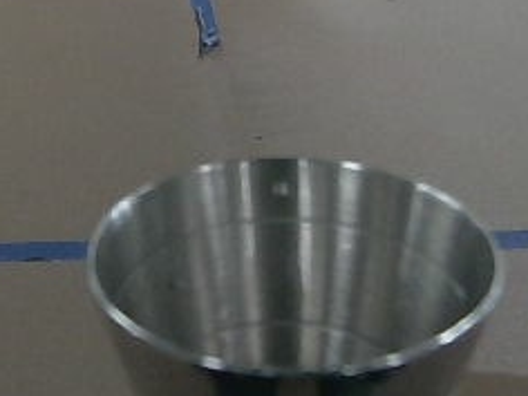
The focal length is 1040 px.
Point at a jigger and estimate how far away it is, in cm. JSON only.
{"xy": [294, 305], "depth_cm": 19.4}
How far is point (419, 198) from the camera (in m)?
0.190
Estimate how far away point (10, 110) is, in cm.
41.5
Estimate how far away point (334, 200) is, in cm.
19.7
